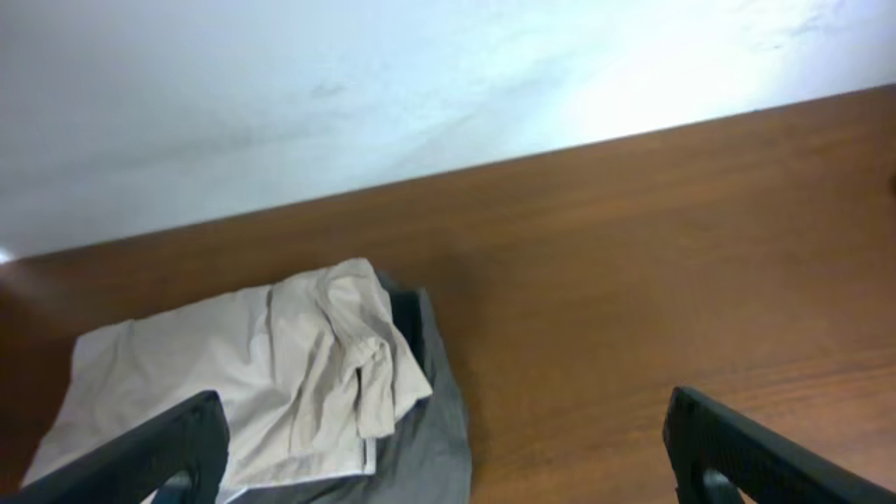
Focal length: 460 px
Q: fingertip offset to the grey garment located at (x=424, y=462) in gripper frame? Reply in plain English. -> Should be 0.022 m to the left, 0.276 m down and 0.212 m forward.
